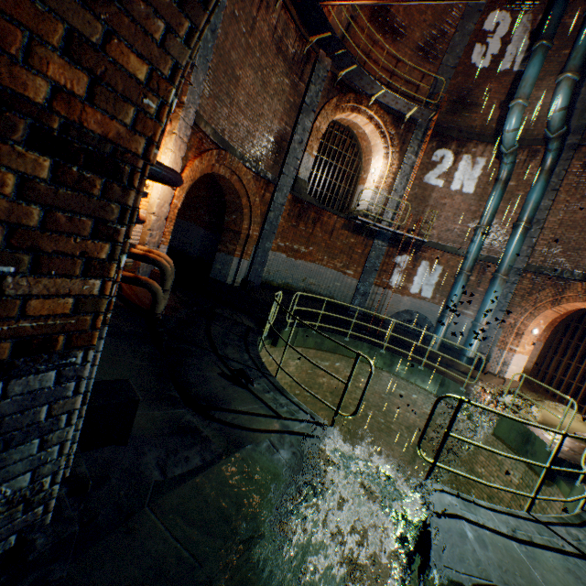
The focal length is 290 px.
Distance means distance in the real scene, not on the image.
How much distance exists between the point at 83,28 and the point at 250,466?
3558mm

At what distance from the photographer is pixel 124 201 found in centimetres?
142

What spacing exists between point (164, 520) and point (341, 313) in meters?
12.3

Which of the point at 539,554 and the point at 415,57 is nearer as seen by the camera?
the point at 539,554

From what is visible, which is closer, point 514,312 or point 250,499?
point 250,499

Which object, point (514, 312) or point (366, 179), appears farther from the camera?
point (366, 179)

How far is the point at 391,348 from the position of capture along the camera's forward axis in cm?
1185

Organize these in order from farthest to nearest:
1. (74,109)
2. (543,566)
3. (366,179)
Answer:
1. (366,179)
2. (543,566)
3. (74,109)

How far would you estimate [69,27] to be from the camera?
973 millimetres

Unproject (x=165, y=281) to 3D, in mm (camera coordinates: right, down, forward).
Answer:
(-2593, -232, 5949)

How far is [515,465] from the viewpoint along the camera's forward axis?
7.93 meters

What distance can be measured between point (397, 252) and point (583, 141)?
7.65m

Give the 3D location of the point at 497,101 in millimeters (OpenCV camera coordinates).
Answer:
(8840, -8286, 12656)

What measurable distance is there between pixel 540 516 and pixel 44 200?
6.22 m

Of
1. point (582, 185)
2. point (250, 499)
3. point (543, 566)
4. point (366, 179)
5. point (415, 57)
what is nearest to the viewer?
point (250, 499)

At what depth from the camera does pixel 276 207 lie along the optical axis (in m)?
11.9

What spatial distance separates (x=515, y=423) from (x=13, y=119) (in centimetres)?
1072

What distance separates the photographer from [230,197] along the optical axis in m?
11.0

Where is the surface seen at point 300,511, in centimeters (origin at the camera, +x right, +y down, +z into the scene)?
(8, 227, 304)

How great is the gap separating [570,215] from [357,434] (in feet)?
38.2

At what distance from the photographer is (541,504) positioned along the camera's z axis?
22.5ft

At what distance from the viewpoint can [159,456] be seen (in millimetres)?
2646

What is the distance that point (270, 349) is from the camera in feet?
32.0
